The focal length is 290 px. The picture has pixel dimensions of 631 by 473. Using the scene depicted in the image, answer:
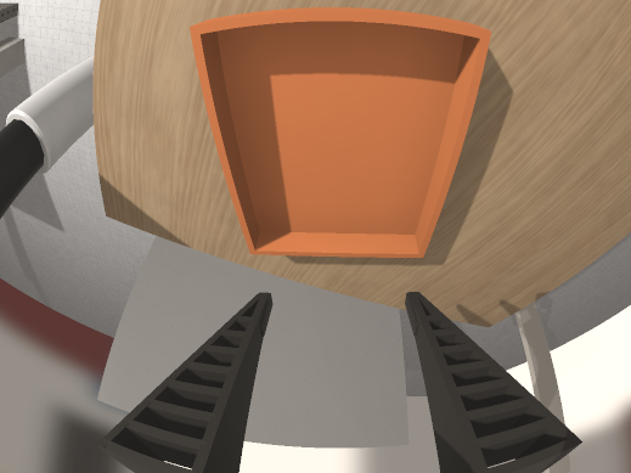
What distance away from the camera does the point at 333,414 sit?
22.34 inches

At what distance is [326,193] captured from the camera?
10.20 inches

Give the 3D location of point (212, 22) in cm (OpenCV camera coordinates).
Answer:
(-6.3, -12.3, 12.8)

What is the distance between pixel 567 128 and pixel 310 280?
345 millimetres

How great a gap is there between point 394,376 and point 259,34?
775mm

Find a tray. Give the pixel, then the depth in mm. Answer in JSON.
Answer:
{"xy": [338, 124], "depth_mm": 205}

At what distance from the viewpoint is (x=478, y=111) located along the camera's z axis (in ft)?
0.600

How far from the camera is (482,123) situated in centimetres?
19.0

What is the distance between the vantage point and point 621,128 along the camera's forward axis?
152 millimetres

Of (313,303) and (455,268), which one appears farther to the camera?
(313,303)

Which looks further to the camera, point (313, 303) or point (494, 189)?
point (313, 303)

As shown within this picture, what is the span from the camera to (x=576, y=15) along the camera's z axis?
0.326ft

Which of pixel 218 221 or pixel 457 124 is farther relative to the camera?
pixel 218 221

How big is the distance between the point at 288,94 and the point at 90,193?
157.7cm

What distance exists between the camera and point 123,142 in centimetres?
22.6

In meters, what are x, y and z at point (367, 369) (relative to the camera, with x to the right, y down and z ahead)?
(0.129, 0.339, 0.673)

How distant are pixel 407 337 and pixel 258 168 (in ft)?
7.883

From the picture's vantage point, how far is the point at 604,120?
154mm
